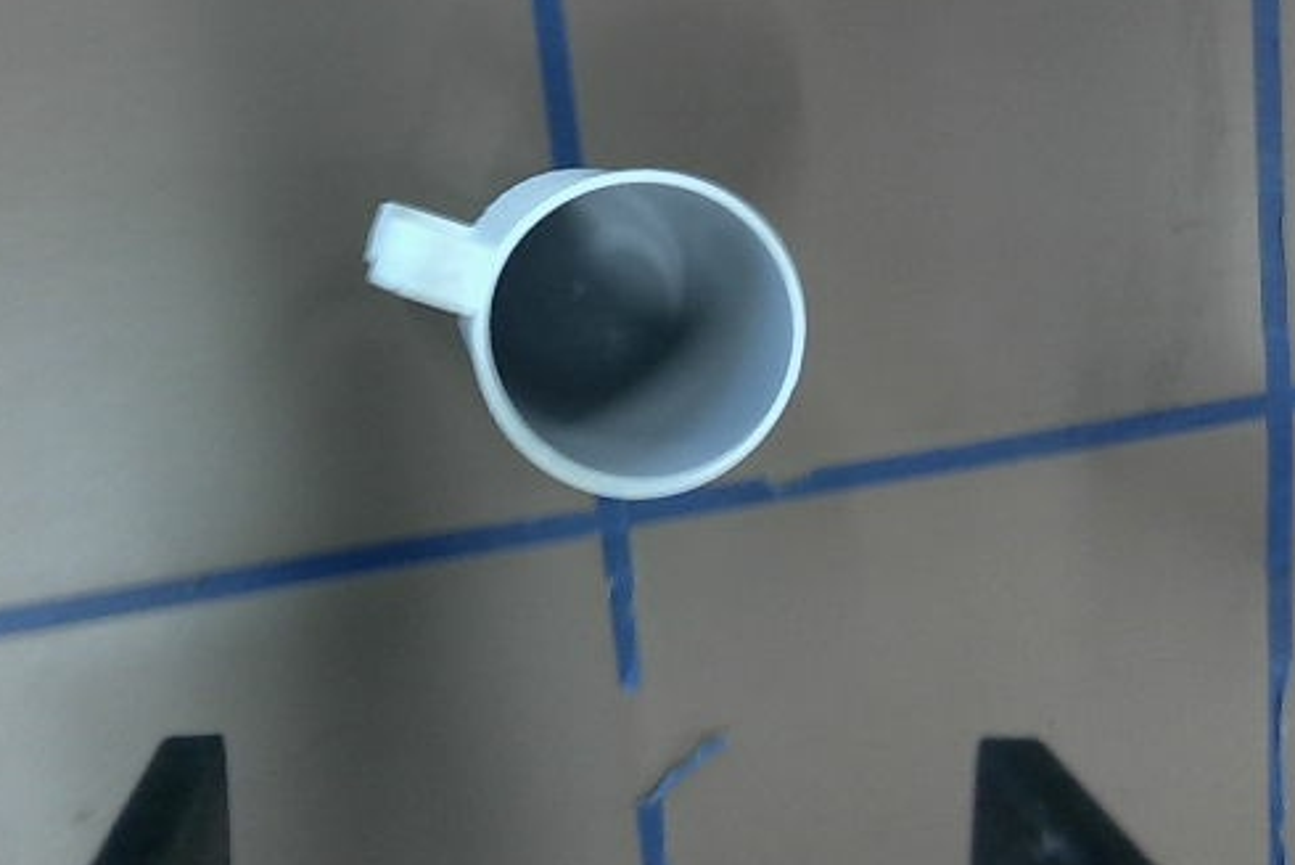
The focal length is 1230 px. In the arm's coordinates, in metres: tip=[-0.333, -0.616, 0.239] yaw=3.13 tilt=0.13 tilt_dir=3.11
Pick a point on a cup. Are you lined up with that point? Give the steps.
Cup: pixel (627, 302)
Where the gripper would land: (445, 421)
Offset right in the picture ~ 0.061 m
Offset up in the picture ~ 0.038 m
Picture right, in the arm's axes = (cos(yaw), sin(yaw)) = (cos(3.13), sin(3.13)) = (-1.000, 0.012)
Picture up, in the arm's axes = (-sin(yaw), cos(yaw)) = (-0.012, -1.000)
Move = offset right * picture right + offset up * picture up = 0.061 * (-1.000, 0.012) + 0.038 * (-0.012, -1.000) = (-0.061, -0.037) m
Goal = tip + move = (-0.333, -0.616) + (-0.061, -0.037) = (-0.394, -0.653) m
Distance to move = sqrt((-0.061)**2 + (-0.037)**2) = 0.071 m
Lined up (within 0.02 m)? 0.071 >= 0.02, so no
